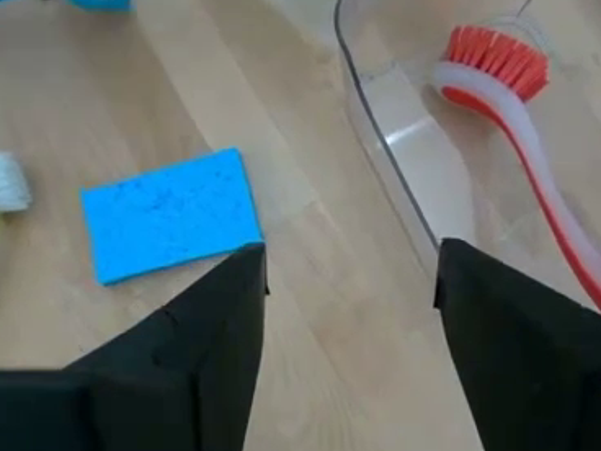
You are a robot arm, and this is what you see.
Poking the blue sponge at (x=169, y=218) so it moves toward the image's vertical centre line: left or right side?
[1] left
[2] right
1

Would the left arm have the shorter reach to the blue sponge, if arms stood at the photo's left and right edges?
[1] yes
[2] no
1

